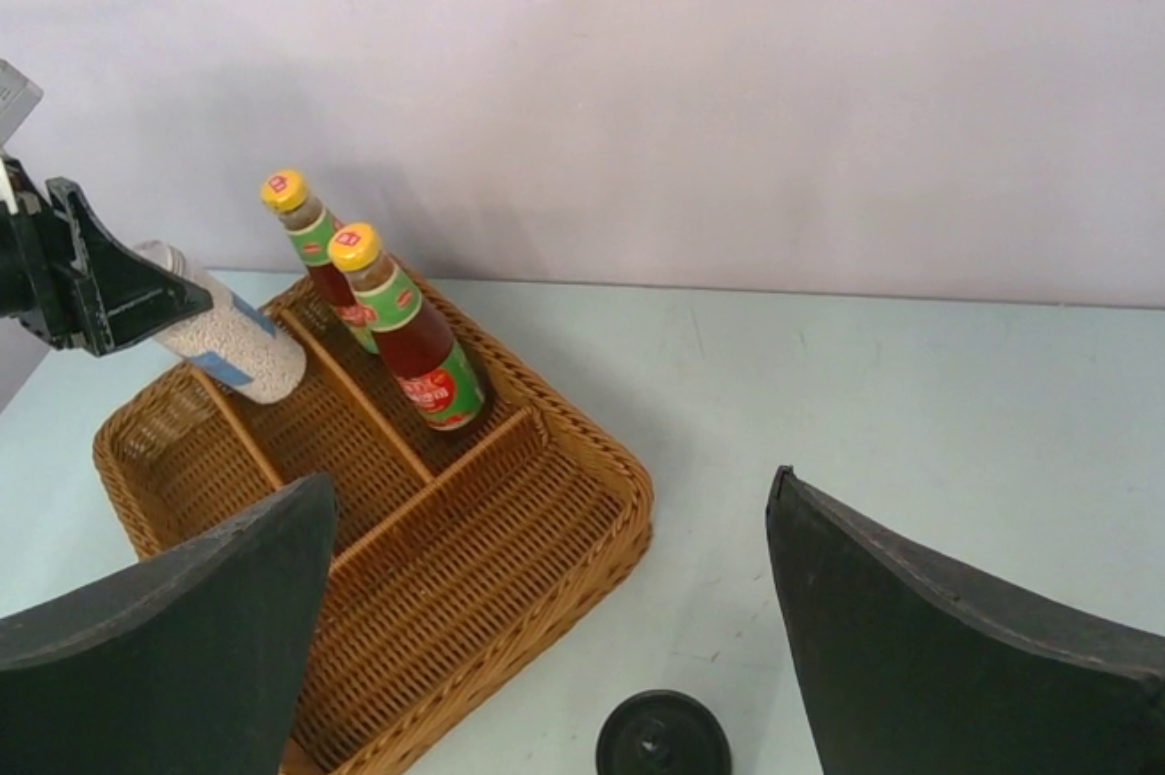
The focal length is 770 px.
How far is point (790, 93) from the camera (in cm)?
49.7
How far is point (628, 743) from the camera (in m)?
0.353
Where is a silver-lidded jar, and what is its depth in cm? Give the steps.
Pixel: (223, 345)
Opposite edges: (184, 360), (234, 293)
Size in the image = sqrt((234 - 184)**2 + (360 - 293)**2) = 84 px
Actual size ~ 5.9 cm
Distance = focal length * actual size / size in the image = 770 * 5.9 / 84 = 54.1 cm
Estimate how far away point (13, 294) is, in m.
0.420
